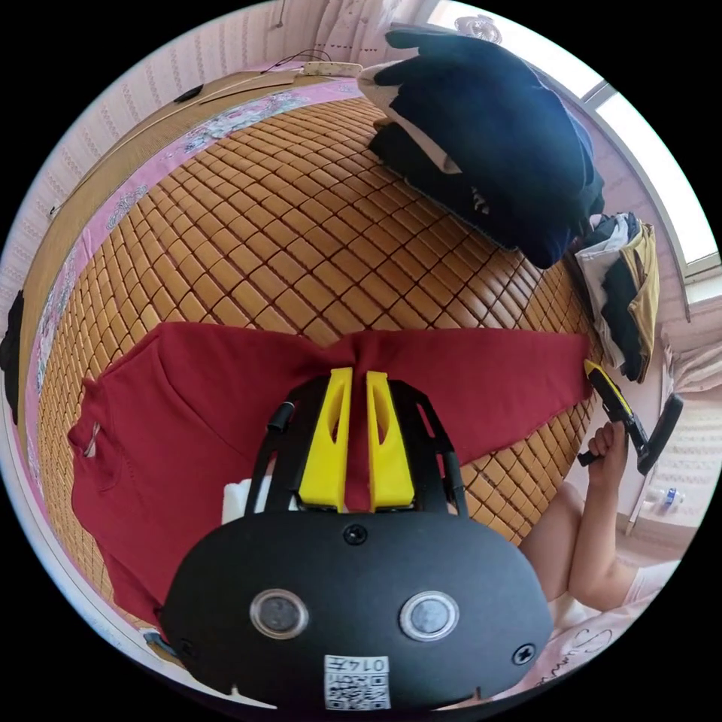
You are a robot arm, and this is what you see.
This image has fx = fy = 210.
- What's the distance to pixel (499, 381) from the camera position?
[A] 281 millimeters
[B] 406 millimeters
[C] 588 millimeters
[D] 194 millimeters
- D
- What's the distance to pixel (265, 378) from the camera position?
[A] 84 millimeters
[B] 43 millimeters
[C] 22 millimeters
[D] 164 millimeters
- D
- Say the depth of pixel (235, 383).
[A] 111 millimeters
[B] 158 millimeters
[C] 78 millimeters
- B
